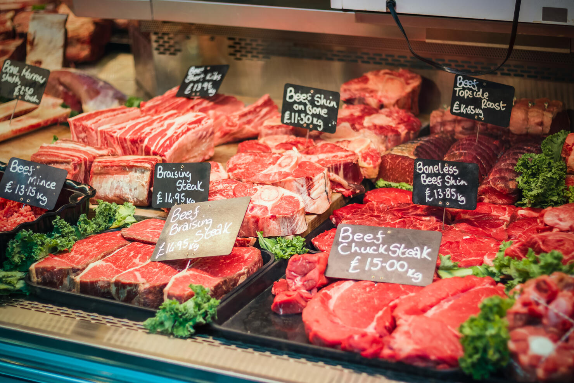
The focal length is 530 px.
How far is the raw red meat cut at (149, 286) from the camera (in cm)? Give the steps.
Edges: (111, 294), (188, 260)
Physical size ~ 39.3 cm
Size in pixels = sqrt((188 - 111)**2 + (294 - 260)**2) = 84 px
Depth = focal length * physical size / size in pixels = 530 * 39.3 / 84 = 248.0 cm
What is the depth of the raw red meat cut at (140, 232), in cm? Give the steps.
Edges: (121, 229), (159, 235)
Physical size ~ 21.7 cm
Size in pixels = sqrt((159 - 121)**2 + (235 - 229)**2) = 38 px
Depth = focal length * physical size / size in pixels = 530 * 21.7 / 38 = 302.7 cm
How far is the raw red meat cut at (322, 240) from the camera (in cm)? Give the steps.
Edges: (311, 240), (333, 240)
Physical size ~ 12.5 cm
Size in pixels = 333 - 311 = 22 px
Depth = focal length * physical size / size in pixels = 530 * 12.5 / 22 = 301.1 cm
